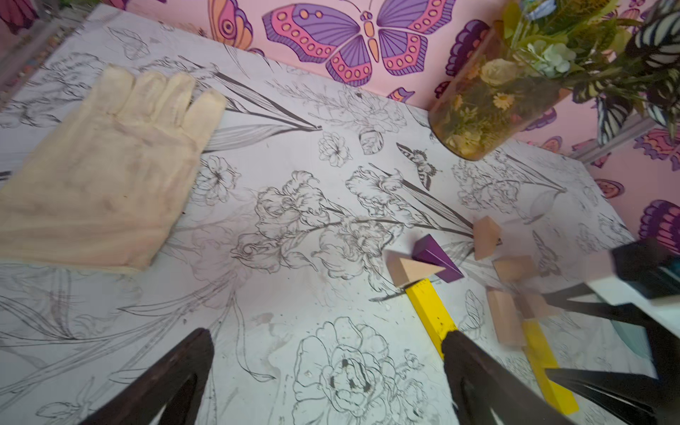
Along the tool axis, the yellow bar located at [437, 322] sits beyond the tool tip by 123 mm.
Along the tool axis, the cream glove located at [93, 199] sits beyond the tool tip by 138 mm.
The lateral offset of the cream glove located at [93, 199] from the gripper fingertips is 217 mm left.
